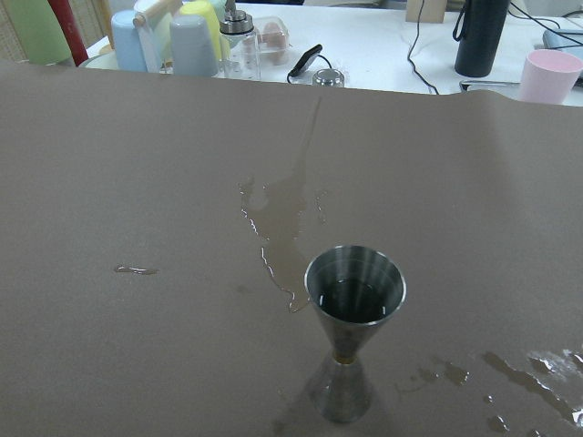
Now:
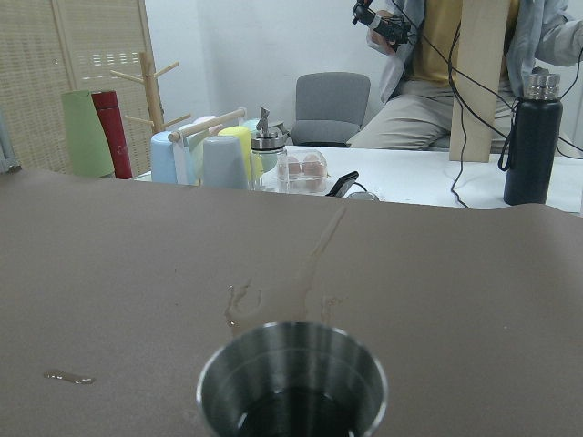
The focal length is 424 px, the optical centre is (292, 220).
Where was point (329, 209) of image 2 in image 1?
[305, 100]
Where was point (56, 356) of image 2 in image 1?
[117, 255]
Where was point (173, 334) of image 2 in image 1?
[205, 229]
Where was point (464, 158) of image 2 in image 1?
[420, 20]
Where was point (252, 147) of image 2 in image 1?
[222, 31]
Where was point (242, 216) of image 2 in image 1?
[227, 110]
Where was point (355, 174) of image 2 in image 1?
[319, 47]
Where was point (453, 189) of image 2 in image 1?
[409, 58]
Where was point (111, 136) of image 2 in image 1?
[59, 13]
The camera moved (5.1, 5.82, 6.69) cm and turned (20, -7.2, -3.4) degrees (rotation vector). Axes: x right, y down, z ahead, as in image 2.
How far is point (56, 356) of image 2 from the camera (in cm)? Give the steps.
Match in image 1: (117, 255)
Lens distortion: small
Without the rotation = (117, 255) rotated by (-20, 7.2, 3.4) degrees = (158, 400)
Parallax in x = 158 - 56 = 102 px
Pixels from centre = 158 - 292 = -134 px
Depth = (focal length * move right - pixels from centre * move ahead) / parallax = (424 * 5.1 - (-134) * 6.69) / 102 = (2162.4 - (-896.46)) / 102 = 3058.86 / 102 = 30.0 cm
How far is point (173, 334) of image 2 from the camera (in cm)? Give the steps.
Match in image 1: (205, 229)
Lens distortion: small
Without the rotation = (205, 229) rotated by (-20, 7.2, 3.4) degrees = (251, 379)
Parallax in x = 251 - 173 = 78 px
Pixels from centre = 251 - 292 = -41 px
Depth = (focal length * move right - pixels from centre * move ahead) / parallax = (424 * 5.1 - (-41) * 6.69) / 78 = (2162.4 - (-274.29)) / 78 = 2436.69 / 78 = 31.2 cm
